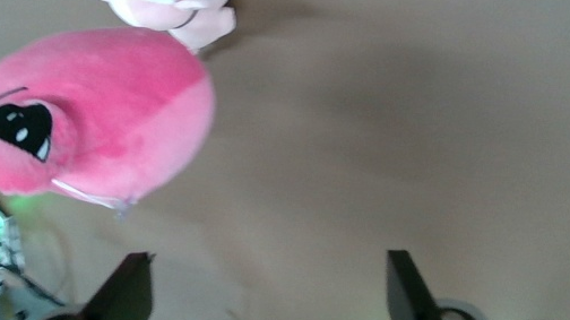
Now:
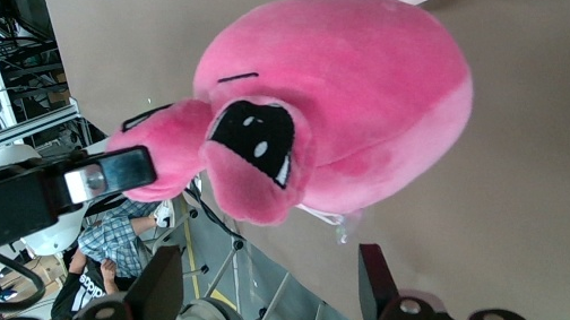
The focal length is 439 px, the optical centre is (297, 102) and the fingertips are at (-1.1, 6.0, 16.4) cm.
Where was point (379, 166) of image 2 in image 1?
[135, 148]
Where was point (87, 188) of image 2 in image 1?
out of view
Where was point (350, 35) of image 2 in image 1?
[103, 53]
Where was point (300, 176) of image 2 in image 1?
[59, 154]
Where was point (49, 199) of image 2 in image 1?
out of view
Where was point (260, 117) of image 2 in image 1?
[22, 112]
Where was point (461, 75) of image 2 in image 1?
[197, 77]
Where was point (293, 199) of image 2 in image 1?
[53, 171]
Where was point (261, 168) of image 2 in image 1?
[22, 147]
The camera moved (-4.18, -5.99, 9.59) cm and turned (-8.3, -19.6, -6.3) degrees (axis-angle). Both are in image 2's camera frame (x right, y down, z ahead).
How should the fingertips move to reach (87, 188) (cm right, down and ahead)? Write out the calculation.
Same point in image 1: out of view, so can't triangulate
Depth ≈ 23.6 cm
Right of the camera = (x − centre x) × depth / focal length = (87 − 297) × 23.6 / 439 = -11.3 cm
Down from the camera = (y − centre y) × depth / focal length = (188 − 102) × 23.6 / 439 = 4.6 cm
From the fingertips = (right, down, depth) − fingertips = (-11.3, 4.6, 23.6) − (-1.1, 6.0, 16.4) = (-10.2, -1.4, 7.2) cm
Would the fingertips close on that exact spot? no
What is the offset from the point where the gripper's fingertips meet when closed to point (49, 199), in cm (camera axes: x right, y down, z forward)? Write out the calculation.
Same point in image 1: out of view, so can't triangulate
Depth ≈ 22.0 cm
Right of the camera ≈ -12.6 cm
Down from the camera ≈ 4.9 cm
From the fingertips = (right, down, depth) − fingertips = (-12.6, 4.9, 22.0) − (-1.1, 6.0, 16.4) = (-11.5, -1.1, 5.6) cm
Would the fingertips close on that exact spot? no
